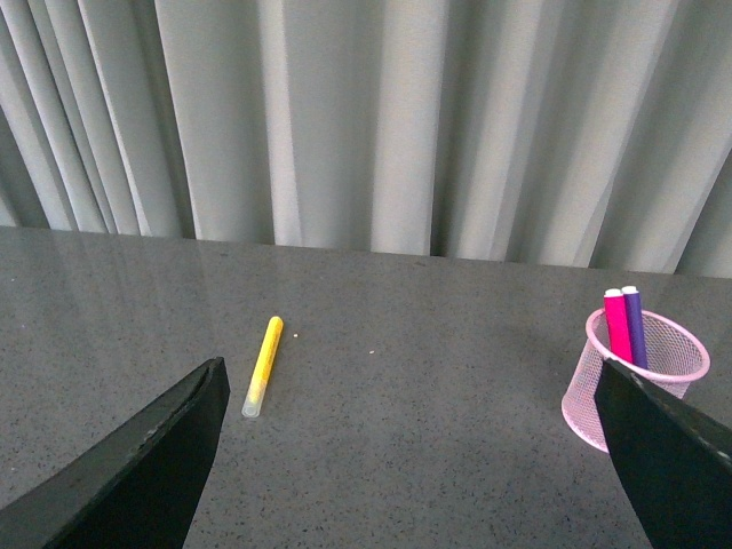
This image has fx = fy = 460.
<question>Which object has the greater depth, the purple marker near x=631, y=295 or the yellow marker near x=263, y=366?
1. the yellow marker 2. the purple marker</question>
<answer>1.</answer>
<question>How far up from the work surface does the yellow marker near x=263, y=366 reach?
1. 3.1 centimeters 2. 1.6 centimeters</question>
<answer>2.</answer>
